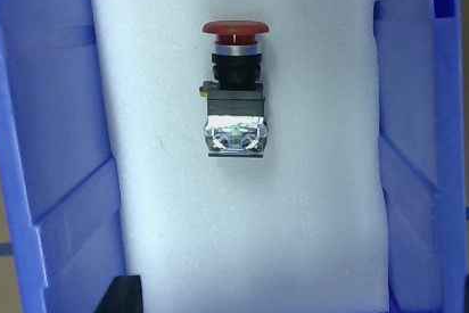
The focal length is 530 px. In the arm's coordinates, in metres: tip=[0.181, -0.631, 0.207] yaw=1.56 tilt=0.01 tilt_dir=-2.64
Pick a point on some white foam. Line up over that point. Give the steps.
White foam: at (276, 237)
Where the gripper would land: (290, 157)
Gap right in the picture ≈ -0.010 m
Gap up in the picture ≈ -0.052 m
Picture right, in the arm's axes = (cos(yaw), sin(yaw)) = (cos(1.56), sin(1.56)) = (0.011, 1.000)
Picture up, in the arm's axes = (-sin(yaw), cos(yaw)) = (-1.000, 0.011)
Move = gap right × picture right + gap up × picture up = -0.010 × (0.011, 1.000) + (-0.052) × (-1.000, 0.011) = (0.052, -0.011) m
Goal = tip + move = (0.181, -0.631) + (0.052, -0.011) = (0.233, -0.642) m
Distance to move = √(0.052² + (-0.011)²) = 0.053 m
Lined up to begin with (within 0.02 m)? 0.053 ≥ 0.02, so no
